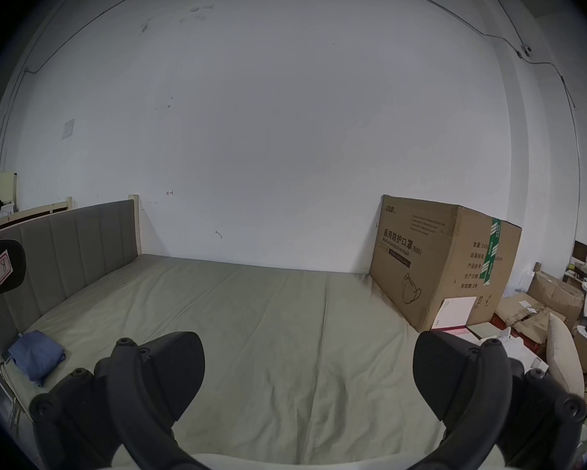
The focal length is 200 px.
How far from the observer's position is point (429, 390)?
0.181 ft

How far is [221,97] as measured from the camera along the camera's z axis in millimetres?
930

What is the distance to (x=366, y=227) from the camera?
3.703 feet

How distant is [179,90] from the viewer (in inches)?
35.56

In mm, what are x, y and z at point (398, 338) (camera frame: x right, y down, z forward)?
(364, 363, 577)

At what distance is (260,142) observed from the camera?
100.2cm

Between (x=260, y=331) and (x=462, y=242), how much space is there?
74.8cm

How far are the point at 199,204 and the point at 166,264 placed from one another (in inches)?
15.36

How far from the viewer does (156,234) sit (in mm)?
1091

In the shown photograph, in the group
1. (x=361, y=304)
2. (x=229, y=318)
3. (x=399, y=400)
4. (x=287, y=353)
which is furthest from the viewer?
(x=361, y=304)

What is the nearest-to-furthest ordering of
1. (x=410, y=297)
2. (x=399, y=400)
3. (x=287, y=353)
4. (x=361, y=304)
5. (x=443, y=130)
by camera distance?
(x=399, y=400)
(x=287, y=353)
(x=410, y=297)
(x=361, y=304)
(x=443, y=130)

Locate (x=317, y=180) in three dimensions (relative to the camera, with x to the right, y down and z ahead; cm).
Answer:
(12.6, -29.7, 105.5)

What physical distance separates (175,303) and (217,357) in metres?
0.326

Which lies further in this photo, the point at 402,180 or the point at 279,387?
the point at 402,180

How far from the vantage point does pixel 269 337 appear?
1.867ft

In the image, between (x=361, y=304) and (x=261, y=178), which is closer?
(x=361, y=304)

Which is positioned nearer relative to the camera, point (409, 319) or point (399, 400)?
point (399, 400)

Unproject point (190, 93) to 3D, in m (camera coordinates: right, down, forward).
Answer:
(-0.631, -0.849, 0.912)

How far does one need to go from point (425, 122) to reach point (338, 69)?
63.0 centimetres

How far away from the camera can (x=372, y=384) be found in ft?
1.291

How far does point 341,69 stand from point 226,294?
4.389 feet

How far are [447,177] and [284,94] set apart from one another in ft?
3.713

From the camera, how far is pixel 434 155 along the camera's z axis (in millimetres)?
1003
